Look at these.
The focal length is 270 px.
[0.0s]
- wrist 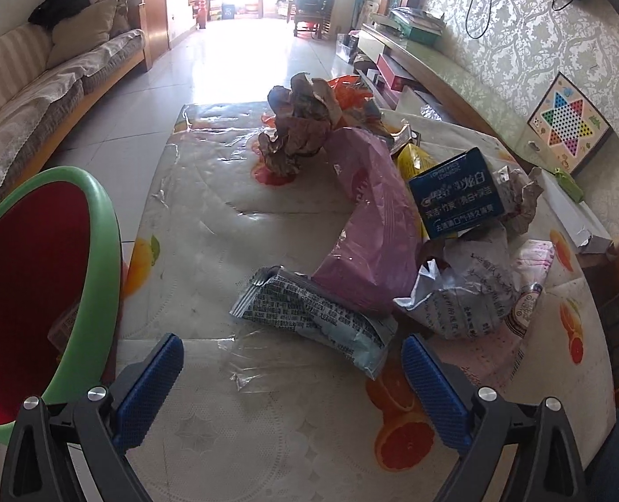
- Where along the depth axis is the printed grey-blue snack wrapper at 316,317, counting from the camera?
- Approximately 14.3 centimetres.
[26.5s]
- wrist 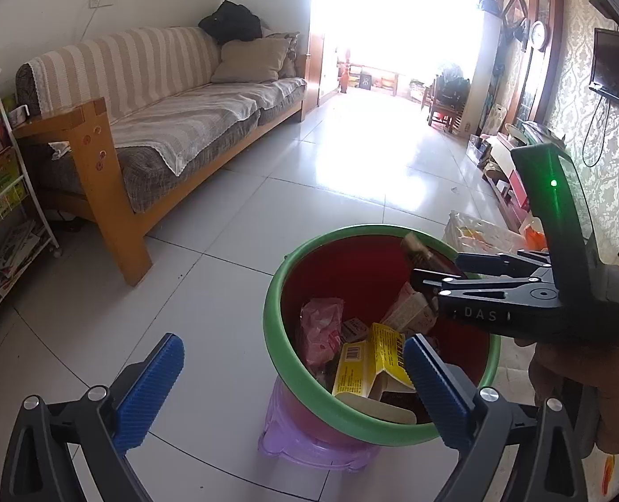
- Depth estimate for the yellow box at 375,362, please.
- About 21.6 centimetres from the camera.
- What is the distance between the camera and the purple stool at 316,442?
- It's 34.3 centimetres away.
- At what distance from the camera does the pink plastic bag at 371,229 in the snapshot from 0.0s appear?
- Its depth is about 15.4 centimetres.
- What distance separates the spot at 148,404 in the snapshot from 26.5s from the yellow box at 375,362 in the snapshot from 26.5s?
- 19.0 centimetres or so.
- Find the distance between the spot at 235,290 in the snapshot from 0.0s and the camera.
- It's roughly 16.7 centimetres from the lens.
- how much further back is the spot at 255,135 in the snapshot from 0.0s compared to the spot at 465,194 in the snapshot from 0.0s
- The gap is 14.3 centimetres.
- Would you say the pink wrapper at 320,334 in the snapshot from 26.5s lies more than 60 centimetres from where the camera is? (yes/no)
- no
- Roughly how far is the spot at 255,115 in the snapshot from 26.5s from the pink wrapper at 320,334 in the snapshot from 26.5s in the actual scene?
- It comes to 117.8 centimetres.
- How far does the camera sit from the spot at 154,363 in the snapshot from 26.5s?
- Approximately 7.9 centimetres.
